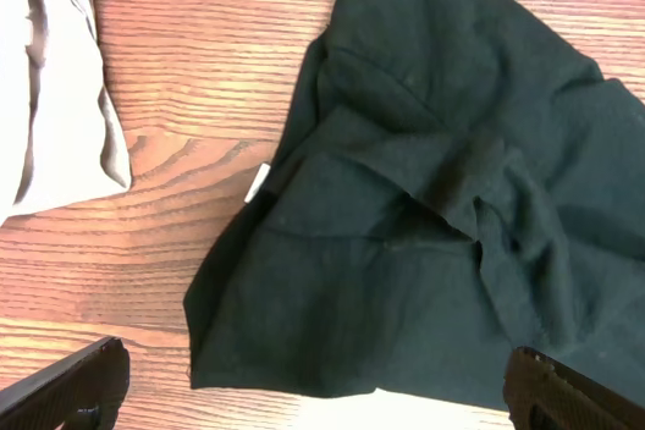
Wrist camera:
For pointing straight at the off-white garment near column 28, row 152, is the needed shift up or down in the camera frame?
A) up B) down
=> A)
What's the straight-line gap from fingertip to the black garment near column 473, row 221?
A) 159 mm B) 275 mm
=> A)
How far is the off-white garment near column 28, row 152 laterally from where the fingertips are?
A) left 159 mm B) right 159 mm
=> A)
Given the gripper's current pointing direction, how far ahead of the fingertips is the off-white garment near column 28, row 152?
A) 268 mm B) 518 mm C) 72 mm D) 139 mm
=> D)
